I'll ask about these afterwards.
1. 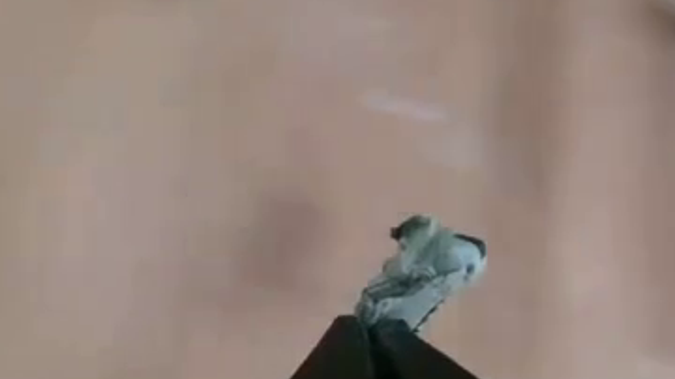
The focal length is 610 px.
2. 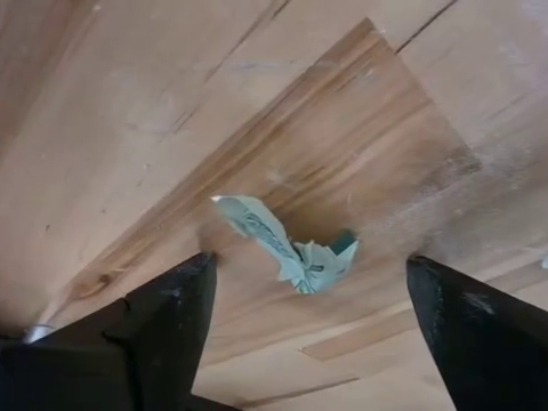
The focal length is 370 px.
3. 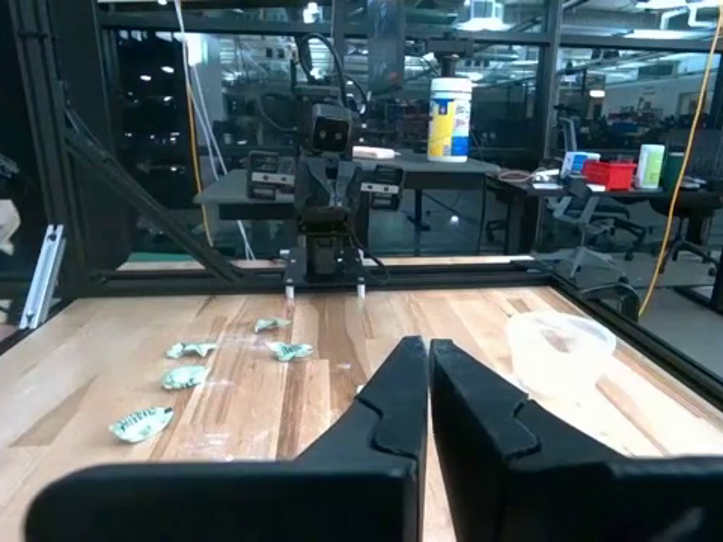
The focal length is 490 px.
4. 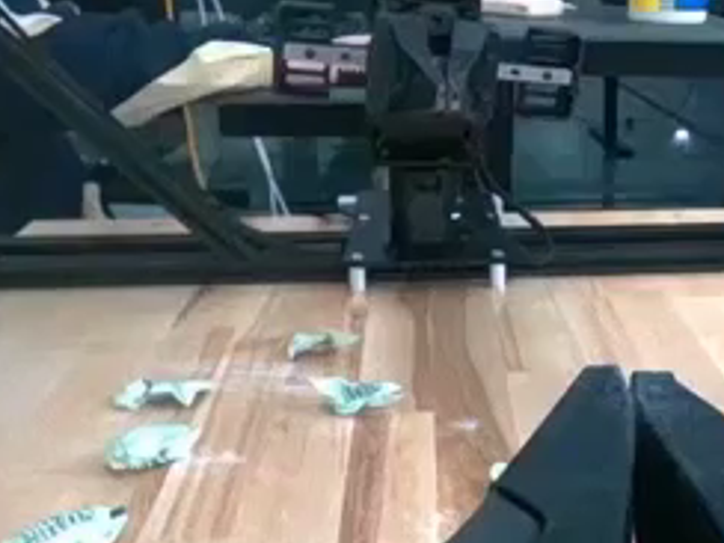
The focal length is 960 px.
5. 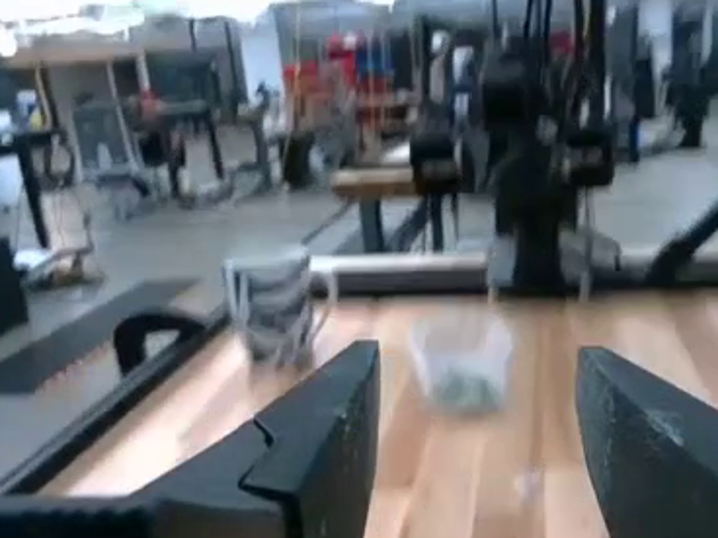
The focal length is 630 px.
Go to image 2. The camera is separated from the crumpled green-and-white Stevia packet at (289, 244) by ten centimetres.
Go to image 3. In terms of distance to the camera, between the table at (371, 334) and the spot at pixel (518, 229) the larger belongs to the spot at pixel (518, 229).
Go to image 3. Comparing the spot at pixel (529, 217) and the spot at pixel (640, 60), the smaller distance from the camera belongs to the spot at pixel (529, 217).
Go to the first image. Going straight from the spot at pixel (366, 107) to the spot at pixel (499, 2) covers eight centimetres.
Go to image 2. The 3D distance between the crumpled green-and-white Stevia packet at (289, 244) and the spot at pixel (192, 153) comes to four centimetres.
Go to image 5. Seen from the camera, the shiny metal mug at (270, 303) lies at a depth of sixty-one centimetres.
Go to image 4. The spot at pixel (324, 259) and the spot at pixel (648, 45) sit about sixty-seven centimetres from each other.
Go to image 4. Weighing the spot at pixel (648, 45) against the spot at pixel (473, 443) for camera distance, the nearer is the spot at pixel (473, 443).
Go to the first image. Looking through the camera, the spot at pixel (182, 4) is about twenty-two centimetres away.
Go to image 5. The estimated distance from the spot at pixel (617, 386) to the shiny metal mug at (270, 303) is fifty-four centimetres.
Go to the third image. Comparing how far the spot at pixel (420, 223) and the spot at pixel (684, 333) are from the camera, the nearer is the spot at pixel (684, 333).
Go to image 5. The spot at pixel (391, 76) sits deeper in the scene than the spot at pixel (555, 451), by four hundred ten centimetres.
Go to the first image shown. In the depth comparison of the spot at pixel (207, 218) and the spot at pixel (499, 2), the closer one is the spot at pixel (207, 218).
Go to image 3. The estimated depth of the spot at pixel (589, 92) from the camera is three hundred forty-nine centimetres.
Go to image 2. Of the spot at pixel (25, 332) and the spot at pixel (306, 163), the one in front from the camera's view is the spot at pixel (306, 163).
